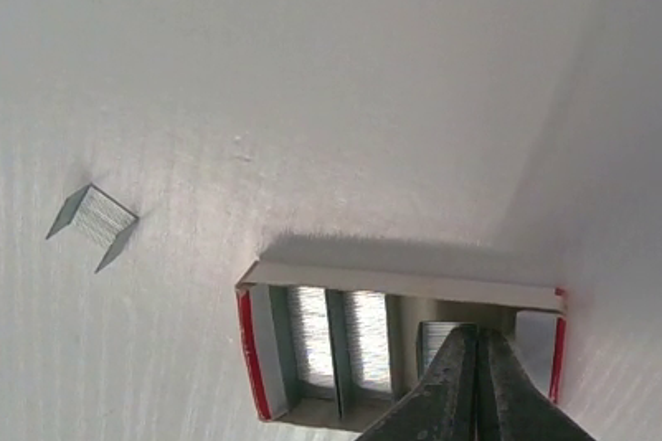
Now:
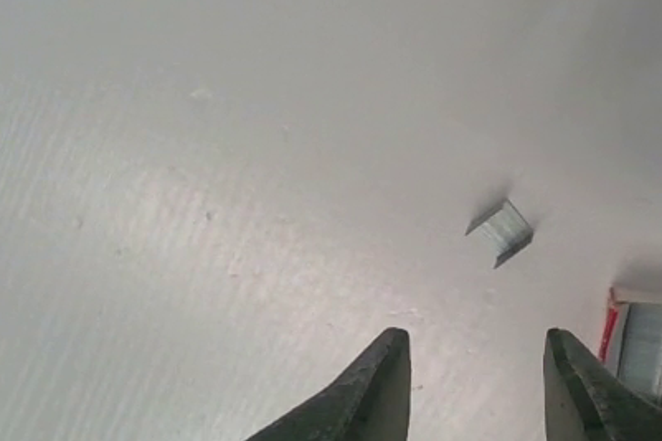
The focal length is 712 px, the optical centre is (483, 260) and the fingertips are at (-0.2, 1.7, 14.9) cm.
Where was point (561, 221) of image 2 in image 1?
[171, 205]
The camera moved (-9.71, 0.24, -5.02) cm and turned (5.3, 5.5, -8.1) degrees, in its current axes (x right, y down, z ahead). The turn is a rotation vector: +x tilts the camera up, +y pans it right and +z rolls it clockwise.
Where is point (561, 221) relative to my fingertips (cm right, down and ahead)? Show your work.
Same point in image 1: (171, 205)
Lens distortion: small
Without the rotation = (171, 205) rotated by (-5.3, -5.5, 8.1) degrees = (95, 220)
Parallax in x = 95 - 561 = -466 px
Pixels from centre = 95 - 483 = -388 px
Depth = (focal length * move right - pixels from centre * move ahead) / parallax = (712 * (-9.71) - (-388) * (-5.02)) / (-466) = (-6913.52 - 1947.76) / (-466) = -8861.28 / (-466) = 19.0 cm
Right of the camera = (x - centre x) * depth / focal length = (561 - 483) * 19.0 / 712 = 2.1 cm
Down from the camera = (y - centre y) * depth / focal length = (221 - 260) * 19.0 / 712 = -1.0 cm
Offset = (right, down, depth) - fingertips = (2.1, -1.0, 19.0) - (-0.2, 1.7, 14.9) = (2.3, -2.7, 4.1) cm
Between the fingers? no
